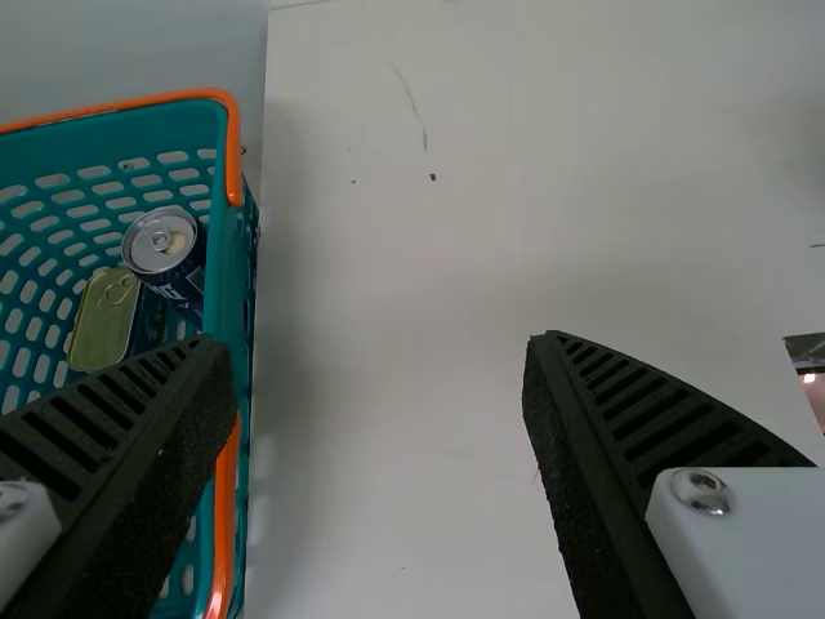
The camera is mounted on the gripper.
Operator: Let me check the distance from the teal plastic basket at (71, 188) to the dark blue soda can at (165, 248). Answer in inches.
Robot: 5.9 in
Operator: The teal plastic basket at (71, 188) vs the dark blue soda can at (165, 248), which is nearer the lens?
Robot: the dark blue soda can
